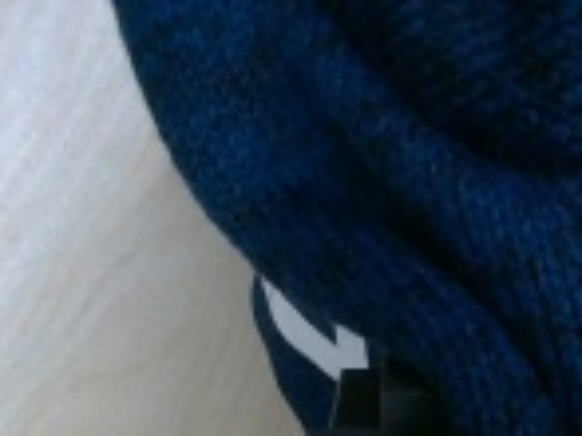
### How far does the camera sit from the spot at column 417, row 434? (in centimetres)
I'd estimate 8.0 cm.

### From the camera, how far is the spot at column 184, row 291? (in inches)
I'd estimate 8.9 in.

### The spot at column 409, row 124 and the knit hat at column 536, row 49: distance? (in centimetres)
My estimate is 1.4 cm.

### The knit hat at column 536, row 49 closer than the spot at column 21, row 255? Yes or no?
yes

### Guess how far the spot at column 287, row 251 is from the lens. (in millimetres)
Estimated at 88 mm.

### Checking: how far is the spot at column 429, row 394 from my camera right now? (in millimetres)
Close to 80 mm.

